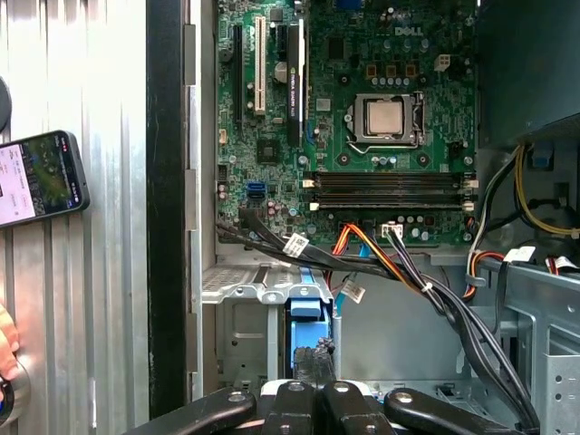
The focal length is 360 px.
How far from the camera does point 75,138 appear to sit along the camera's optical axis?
350 millimetres

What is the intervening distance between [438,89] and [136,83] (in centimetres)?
29.2

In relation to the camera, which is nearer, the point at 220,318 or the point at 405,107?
the point at 405,107

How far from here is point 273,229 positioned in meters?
0.34

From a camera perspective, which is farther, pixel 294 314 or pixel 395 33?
pixel 395 33

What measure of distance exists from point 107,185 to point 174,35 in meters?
0.22

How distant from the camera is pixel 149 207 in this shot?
0.597 feet

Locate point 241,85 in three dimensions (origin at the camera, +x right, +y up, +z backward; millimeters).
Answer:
(-45, 125, -330)

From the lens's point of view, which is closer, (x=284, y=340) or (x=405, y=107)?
(x=284, y=340)

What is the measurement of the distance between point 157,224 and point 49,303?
0.26 metres

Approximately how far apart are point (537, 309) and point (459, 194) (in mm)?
119

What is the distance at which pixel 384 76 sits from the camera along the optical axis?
335mm

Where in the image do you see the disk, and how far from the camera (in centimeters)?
[306,310], 19.6 centimeters

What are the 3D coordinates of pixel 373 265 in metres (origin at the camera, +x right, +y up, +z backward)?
(0.068, -0.036, -0.293)

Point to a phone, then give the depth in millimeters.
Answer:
[37, 177], 341 millimeters

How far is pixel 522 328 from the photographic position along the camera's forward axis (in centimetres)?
34.0

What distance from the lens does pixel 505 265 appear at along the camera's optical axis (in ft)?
0.92

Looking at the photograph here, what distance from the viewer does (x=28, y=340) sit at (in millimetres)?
358

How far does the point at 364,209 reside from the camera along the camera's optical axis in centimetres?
33.3
